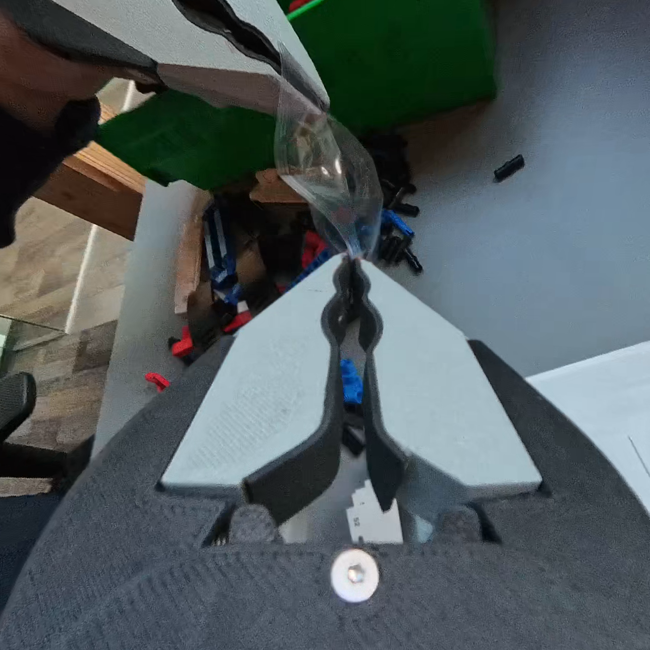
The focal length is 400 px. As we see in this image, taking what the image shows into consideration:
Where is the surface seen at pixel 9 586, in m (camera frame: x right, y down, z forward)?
(-0.300, 0.247, 0.423)

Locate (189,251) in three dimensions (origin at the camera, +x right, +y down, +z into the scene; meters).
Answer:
(-0.115, -0.065, 0.349)

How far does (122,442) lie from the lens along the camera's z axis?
7.5cm

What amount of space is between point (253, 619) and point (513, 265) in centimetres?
19.2

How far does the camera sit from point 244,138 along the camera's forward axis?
28.5 cm

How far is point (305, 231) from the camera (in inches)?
11.26

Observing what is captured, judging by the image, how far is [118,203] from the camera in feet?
2.811

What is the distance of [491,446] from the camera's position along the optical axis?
2.76 inches

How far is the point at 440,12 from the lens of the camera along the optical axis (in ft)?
0.571

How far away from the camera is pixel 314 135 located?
0.154 m

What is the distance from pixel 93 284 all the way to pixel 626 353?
2.276m

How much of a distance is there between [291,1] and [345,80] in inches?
8.59

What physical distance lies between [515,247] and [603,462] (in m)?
0.155

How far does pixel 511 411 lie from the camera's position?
7.6 centimetres

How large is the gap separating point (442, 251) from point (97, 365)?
6.148ft

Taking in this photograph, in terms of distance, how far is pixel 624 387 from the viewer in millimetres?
157

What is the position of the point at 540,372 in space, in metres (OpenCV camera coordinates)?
(0.099, 0.021, 0.177)

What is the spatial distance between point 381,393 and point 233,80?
0.139 m
